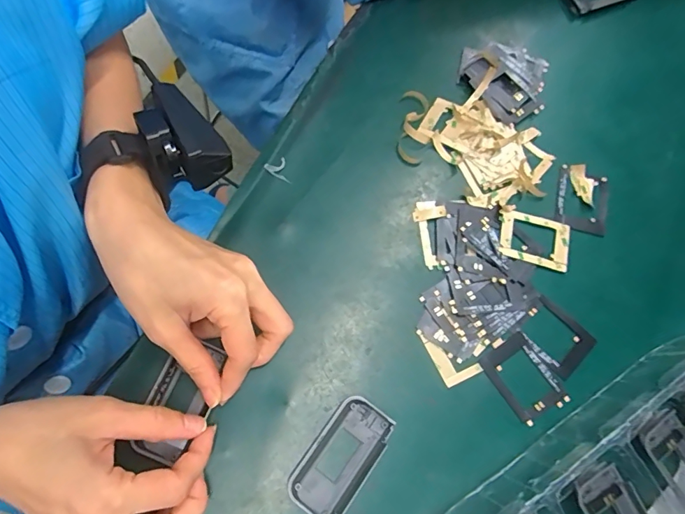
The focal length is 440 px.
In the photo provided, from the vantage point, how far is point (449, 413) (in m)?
0.296

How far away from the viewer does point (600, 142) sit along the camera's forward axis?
1.335 ft

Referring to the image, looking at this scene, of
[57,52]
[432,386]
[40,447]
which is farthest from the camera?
[432,386]

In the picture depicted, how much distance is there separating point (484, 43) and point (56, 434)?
0.439 m

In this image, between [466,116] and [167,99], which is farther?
[466,116]

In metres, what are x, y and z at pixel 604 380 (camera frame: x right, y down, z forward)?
(0.180, 0.087, 0.316)

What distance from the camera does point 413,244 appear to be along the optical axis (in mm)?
338

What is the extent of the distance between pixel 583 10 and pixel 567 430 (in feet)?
1.224

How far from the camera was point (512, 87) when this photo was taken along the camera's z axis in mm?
398

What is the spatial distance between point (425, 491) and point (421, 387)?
6.5 cm

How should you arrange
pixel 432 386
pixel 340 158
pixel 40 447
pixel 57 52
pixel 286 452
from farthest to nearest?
pixel 340 158 > pixel 432 386 > pixel 286 452 > pixel 57 52 > pixel 40 447

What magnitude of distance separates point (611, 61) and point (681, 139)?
98 mm

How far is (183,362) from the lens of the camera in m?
0.253

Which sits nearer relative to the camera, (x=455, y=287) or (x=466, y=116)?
(x=455, y=287)

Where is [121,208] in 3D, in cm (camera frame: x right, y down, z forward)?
(-12.8, -2.8, 24.5)

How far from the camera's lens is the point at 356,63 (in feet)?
1.277

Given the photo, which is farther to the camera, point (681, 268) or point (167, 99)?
point (681, 268)

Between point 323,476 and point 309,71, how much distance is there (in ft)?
1.734

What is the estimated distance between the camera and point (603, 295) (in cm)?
34.6

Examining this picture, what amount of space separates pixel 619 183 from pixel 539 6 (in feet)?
0.632

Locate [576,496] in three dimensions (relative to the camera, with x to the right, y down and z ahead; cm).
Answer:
(13.8, 14.3, 26.5)

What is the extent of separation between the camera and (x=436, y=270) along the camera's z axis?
0.331 meters

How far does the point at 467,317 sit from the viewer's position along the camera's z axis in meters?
0.317
